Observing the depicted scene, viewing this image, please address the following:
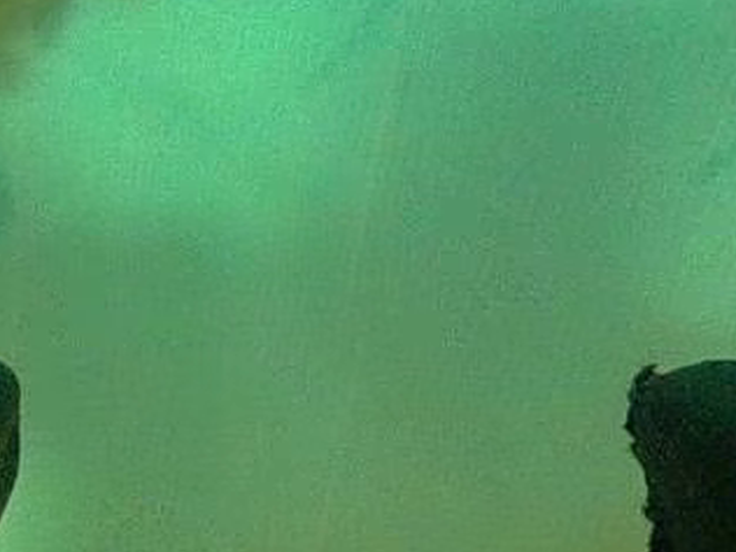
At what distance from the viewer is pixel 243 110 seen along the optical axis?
22.4cm

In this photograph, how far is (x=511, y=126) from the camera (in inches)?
7.79

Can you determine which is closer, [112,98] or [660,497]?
[660,497]

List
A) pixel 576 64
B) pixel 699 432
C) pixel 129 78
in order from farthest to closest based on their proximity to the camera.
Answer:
pixel 129 78
pixel 576 64
pixel 699 432

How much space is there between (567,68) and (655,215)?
0.109ft

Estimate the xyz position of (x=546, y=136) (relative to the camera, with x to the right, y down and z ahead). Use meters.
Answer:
(0.035, -0.028, 0.195)

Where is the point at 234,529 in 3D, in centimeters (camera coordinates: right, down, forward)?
(-3.8, 7.2, 26.4)

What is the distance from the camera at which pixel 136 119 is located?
0.237 m

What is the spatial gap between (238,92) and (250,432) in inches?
3.54

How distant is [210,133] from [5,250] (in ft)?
0.279

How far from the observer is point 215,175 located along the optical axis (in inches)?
9.15

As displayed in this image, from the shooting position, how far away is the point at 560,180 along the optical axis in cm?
19.6

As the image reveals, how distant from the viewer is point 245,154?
22.7 cm

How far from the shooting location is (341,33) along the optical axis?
0.209m

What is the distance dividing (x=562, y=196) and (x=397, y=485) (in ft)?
0.274

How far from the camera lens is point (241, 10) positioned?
0.712 feet

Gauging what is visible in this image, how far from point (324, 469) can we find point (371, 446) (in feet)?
0.055

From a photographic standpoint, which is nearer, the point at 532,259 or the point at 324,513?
the point at 532,259

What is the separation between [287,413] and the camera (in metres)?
0.243

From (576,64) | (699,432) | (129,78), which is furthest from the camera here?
(129,78)

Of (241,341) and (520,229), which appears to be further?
(241,341)

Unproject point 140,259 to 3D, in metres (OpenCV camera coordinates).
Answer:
(-0.061, -0.004, 0.250)

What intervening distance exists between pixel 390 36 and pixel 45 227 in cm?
11.8
